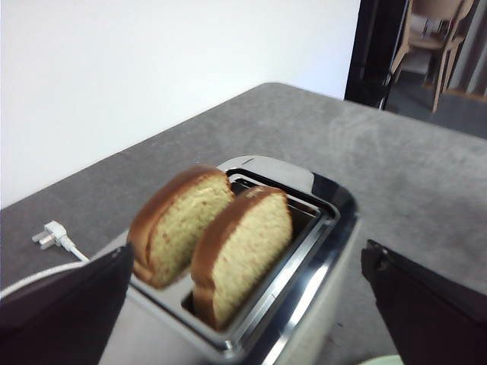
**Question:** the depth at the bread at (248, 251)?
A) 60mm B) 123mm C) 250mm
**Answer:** C)

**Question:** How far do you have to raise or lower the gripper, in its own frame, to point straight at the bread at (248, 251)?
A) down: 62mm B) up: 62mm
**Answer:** A)

